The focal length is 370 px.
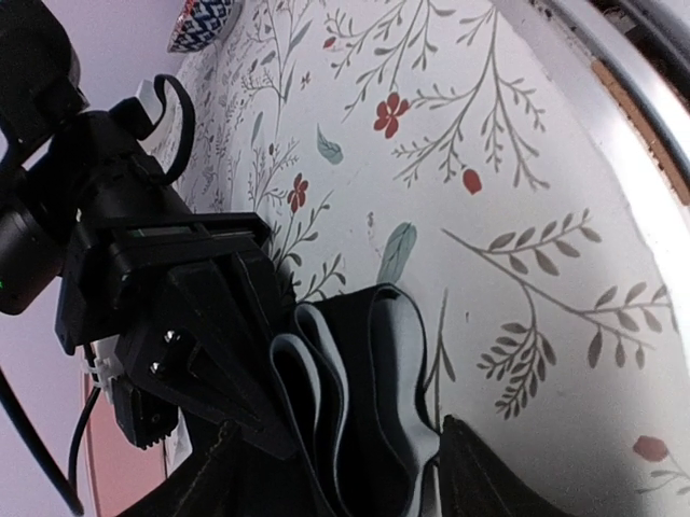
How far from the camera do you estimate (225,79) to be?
0.313m

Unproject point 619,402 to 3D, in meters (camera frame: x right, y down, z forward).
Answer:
(0.063, 0.034, 0.063)

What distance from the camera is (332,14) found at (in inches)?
7.23

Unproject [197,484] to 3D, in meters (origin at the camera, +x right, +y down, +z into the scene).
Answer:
(-0.030, 0.048, 0.062)

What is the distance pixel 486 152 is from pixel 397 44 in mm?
72

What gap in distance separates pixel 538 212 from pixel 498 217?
0.012 meters

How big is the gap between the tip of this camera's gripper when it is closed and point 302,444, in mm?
26

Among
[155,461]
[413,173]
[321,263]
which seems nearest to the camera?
[413,173]

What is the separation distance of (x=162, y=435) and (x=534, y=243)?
0.216 metres

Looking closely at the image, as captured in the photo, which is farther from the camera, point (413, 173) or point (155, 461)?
point (155, 461)

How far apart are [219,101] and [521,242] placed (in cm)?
30.8

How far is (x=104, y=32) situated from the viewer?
49.4 cm

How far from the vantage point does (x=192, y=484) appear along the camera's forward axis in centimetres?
6.1

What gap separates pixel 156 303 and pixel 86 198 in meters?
0.070

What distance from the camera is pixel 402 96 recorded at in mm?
131

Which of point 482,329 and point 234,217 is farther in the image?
point 234,217

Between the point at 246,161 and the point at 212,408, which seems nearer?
the point at 212,408

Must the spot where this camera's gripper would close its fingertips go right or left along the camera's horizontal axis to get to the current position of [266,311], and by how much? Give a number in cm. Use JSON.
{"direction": "left", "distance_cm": 2.9}

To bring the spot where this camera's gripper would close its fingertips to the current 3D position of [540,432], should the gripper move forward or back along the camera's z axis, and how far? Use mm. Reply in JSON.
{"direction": "back", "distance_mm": 18}

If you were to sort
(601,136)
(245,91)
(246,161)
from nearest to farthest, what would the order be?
(601,136) < (246,161) < (245,91)

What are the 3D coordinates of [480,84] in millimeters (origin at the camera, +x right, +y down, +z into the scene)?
(45, -54, 105)

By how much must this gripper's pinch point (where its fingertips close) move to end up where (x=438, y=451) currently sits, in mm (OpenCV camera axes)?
(28, 7, 2)

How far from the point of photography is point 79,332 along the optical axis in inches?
4.43

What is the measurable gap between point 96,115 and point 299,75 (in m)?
0.119

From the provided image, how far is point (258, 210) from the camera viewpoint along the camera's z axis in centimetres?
20.6

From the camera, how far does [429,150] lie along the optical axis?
0.387 ft

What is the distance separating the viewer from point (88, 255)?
100 millimetres
